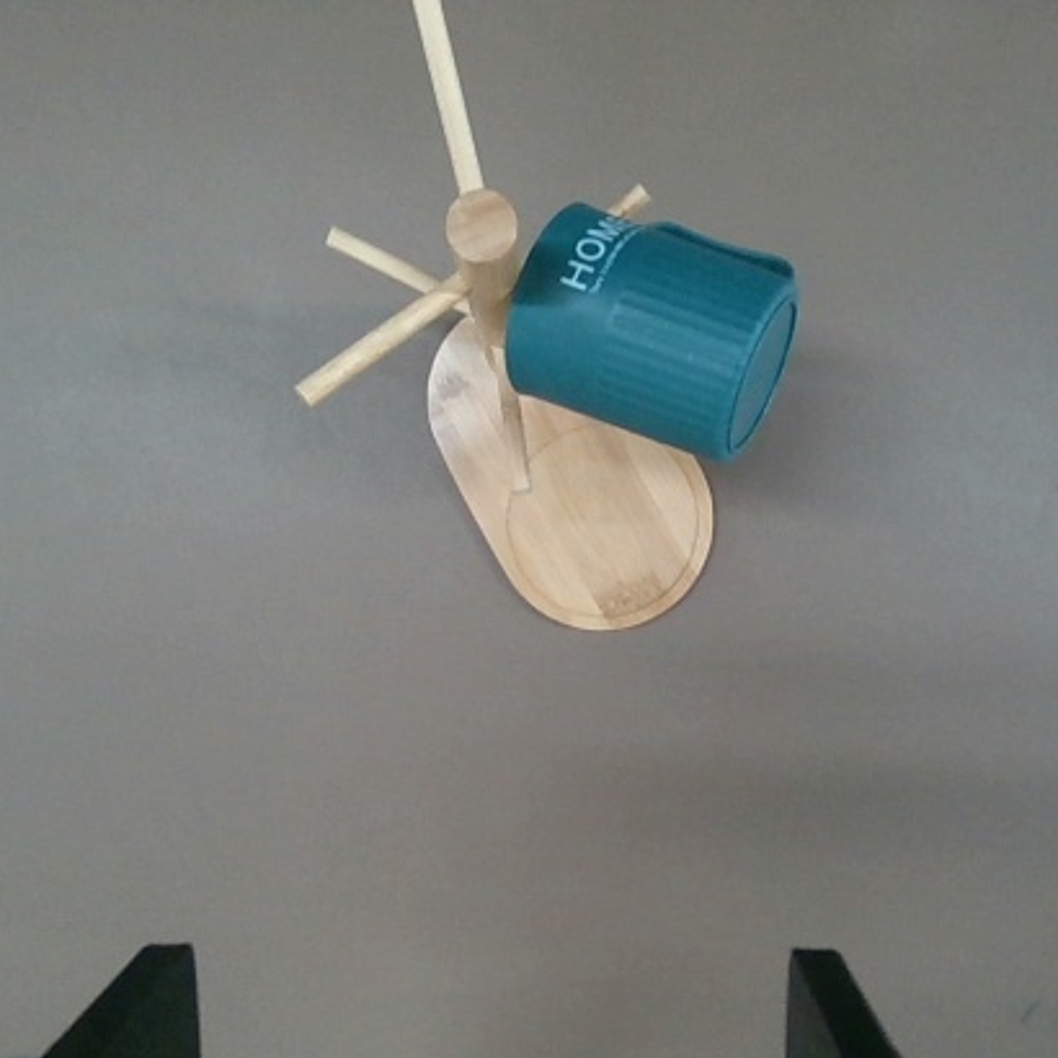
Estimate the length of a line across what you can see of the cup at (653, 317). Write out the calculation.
Real size ≈ 8.1 cm
Opposite edges: (618, 424), (683, 228)
Size in the image = √((683 − 618)² + (424 − 228)²) = 206 px
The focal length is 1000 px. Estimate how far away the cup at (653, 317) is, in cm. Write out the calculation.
Distance from the camera = focal length × real size ÷ size in the image = 1000 × 8.1 ÷ 206 = 39.3 cm
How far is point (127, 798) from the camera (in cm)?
64.9
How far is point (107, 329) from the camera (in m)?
0.62
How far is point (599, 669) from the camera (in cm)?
64.7
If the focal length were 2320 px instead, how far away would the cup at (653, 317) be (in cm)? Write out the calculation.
Distance from the camera = focal length × real size ÷ size in the image = 2320 × 8.1 ÷ 206 = 91.2 cm
